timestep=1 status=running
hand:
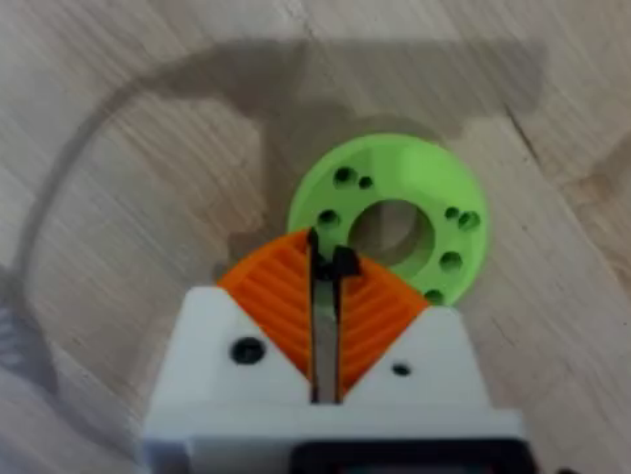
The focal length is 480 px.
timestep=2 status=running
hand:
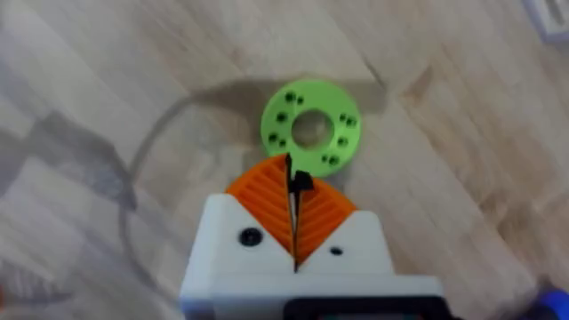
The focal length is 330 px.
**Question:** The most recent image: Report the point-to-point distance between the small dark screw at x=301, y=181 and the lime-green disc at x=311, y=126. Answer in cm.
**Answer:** 12.1

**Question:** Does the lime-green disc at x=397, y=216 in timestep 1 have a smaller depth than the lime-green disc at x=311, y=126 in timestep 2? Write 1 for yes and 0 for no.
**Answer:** 1

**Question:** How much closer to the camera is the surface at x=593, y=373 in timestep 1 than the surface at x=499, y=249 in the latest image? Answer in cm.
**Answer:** 9.1

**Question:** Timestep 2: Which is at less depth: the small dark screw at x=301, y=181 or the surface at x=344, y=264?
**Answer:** surface at x=344, y=264

